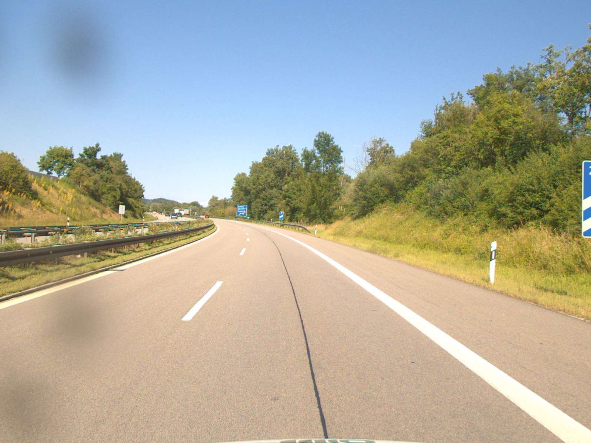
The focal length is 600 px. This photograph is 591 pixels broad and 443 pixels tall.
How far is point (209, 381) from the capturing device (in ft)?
18.9

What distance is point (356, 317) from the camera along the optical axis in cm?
951

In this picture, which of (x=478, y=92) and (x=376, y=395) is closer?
(x=376, y=395)

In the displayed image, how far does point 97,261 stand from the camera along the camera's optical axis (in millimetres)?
18838

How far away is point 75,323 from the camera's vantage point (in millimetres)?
9010

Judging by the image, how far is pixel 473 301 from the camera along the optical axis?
37.1ft

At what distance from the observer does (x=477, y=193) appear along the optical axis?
1278 inches

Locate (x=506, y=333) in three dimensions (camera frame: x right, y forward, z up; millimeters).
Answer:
(2887, 8154, -1457)

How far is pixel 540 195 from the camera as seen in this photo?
78.9 ft

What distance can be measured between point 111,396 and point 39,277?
9.62 meters

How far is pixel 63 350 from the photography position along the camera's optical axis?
7.05 metres

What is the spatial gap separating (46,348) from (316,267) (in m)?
12.5

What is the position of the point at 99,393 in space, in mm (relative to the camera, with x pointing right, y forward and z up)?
(-1729, 5272, -1448)

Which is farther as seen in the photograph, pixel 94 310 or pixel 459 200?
pixel 459 200

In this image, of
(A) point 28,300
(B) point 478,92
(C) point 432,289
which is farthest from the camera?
(B) point 478,92

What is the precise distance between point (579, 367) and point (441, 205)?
31.6 m

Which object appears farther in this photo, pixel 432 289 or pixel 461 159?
pixel 461 159

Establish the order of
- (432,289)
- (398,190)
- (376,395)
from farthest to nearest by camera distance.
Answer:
1. (398,190)
2. (432,289)
3. (376,395)

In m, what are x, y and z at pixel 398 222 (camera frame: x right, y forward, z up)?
(8.07, 47.02, -0.05)

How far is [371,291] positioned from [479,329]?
4.59 m

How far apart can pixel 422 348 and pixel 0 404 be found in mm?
4559

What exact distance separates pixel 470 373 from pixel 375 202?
57721 millimetres

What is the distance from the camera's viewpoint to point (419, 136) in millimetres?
62565
